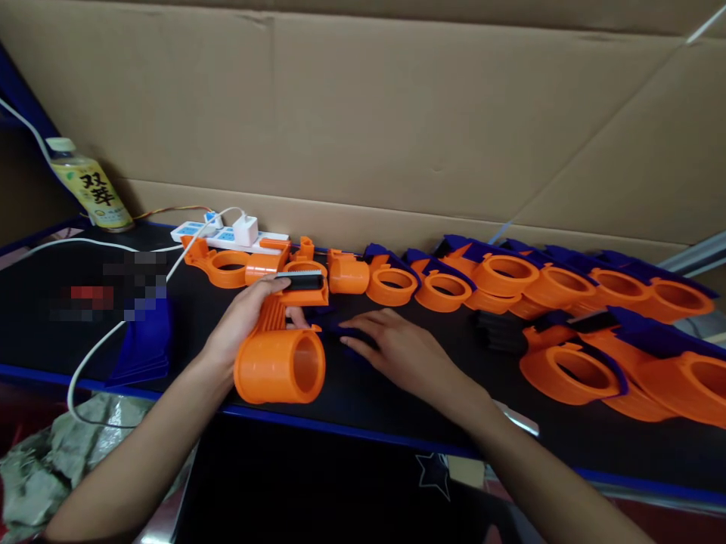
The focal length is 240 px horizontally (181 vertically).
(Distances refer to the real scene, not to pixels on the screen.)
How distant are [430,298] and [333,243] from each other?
9.13 inches

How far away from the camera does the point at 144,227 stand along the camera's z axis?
1.425 ft

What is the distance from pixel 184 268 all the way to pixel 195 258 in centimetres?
3.8

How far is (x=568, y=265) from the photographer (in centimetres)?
47.7

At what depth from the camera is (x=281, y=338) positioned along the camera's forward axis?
0.196 m

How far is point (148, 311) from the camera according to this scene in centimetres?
29.2

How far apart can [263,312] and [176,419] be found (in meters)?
0.149

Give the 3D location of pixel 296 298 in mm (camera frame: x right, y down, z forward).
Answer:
(-72, 38, 253)

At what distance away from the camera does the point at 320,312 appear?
375mm

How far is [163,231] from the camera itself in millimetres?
435

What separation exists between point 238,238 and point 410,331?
345 mm

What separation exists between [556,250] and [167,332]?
2.068ft

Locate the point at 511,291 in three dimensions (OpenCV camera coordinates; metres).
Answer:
(0.230, 0.041, 0.448)

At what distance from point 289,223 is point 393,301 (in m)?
0.285

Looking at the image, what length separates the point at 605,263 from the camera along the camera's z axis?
504 mm

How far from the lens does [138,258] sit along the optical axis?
0.386 m

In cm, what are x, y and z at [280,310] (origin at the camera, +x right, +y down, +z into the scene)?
(-9.1, 5.8, 25.8)

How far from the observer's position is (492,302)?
18.12 inches
